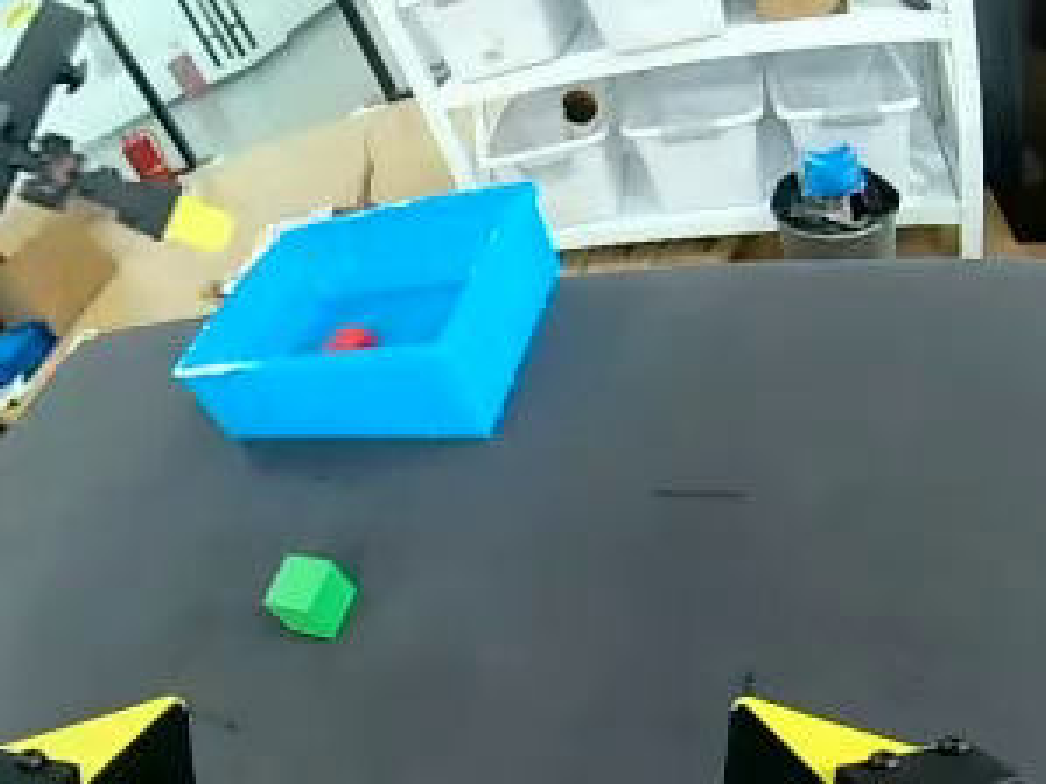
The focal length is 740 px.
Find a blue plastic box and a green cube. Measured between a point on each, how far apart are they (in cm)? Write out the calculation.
Blue plastic box: at (397, 379), depth ≈ 40.2 cm
Green cube: at (313, 593), depth ≈ 35.3 cm
Difference in the image plane ≈ 11.5 cm
Depth difference = 40.2 - 35.3 = 4.9 cm
Distance = √(difference in the image plane² + depth difference²) = √(11.5² + 4.9²) = 12.5 cm
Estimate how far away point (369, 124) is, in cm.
319.4
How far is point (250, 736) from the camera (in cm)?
34.0
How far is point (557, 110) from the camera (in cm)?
156.4
